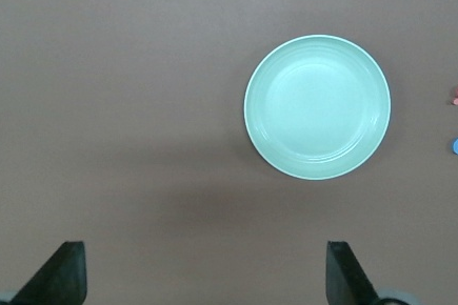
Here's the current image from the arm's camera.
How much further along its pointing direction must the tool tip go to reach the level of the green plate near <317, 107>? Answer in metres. Around 0.41m
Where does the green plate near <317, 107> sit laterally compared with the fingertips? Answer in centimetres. Right 13cm
